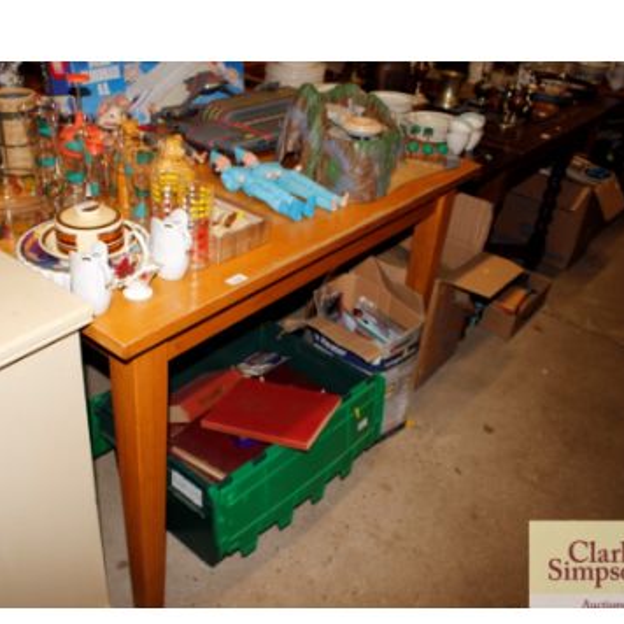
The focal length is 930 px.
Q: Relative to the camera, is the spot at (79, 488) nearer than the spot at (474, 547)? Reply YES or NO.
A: YES
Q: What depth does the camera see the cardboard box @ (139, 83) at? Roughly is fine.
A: Approx. 2.2 meters
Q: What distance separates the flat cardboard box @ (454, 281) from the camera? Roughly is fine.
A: Approx. 2.5 meters
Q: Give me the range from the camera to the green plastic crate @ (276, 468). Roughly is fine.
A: Approx. 2.0 meters
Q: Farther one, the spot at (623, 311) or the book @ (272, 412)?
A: The spot at (623, 311)
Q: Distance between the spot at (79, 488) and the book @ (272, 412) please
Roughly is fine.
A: Approx. 0.6 meters
